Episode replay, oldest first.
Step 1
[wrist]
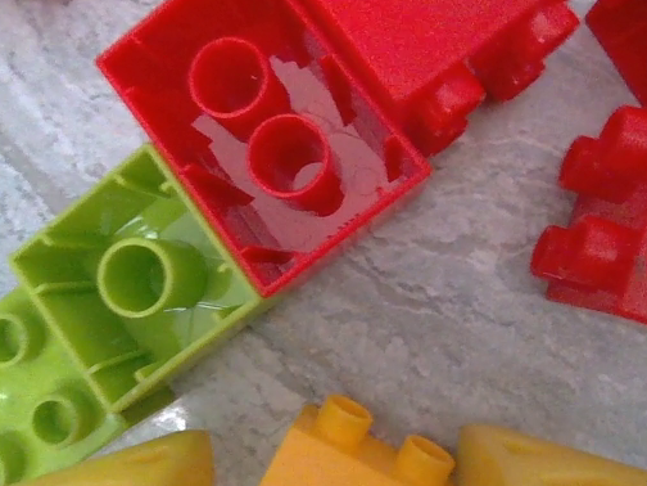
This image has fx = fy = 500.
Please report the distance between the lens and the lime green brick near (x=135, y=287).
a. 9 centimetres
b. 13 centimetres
a

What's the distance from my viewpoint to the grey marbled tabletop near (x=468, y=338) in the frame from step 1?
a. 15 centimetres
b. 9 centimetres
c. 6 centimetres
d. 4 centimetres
b

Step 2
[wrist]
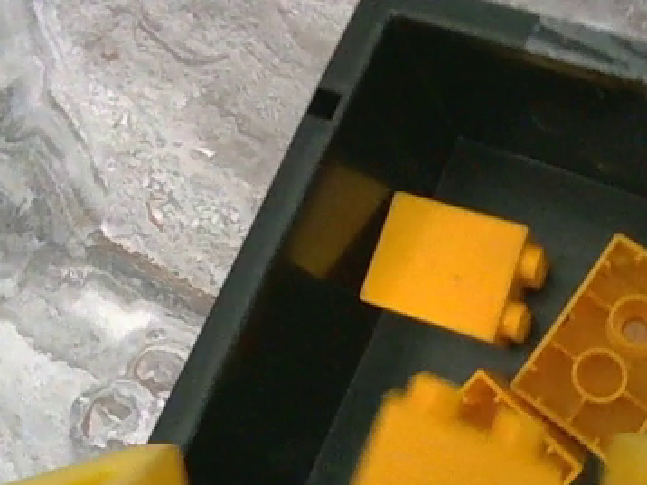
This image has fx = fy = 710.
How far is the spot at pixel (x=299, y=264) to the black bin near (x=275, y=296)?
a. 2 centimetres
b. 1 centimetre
b

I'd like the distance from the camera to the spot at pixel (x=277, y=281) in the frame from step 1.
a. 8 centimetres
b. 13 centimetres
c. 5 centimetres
a

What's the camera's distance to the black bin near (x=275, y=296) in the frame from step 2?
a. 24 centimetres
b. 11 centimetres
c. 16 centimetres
c

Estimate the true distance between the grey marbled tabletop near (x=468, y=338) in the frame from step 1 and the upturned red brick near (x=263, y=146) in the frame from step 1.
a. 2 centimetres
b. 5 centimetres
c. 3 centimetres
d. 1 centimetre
b

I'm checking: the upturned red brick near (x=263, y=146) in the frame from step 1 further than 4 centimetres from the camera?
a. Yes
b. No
a

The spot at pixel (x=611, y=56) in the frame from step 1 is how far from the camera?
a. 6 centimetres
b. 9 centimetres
b

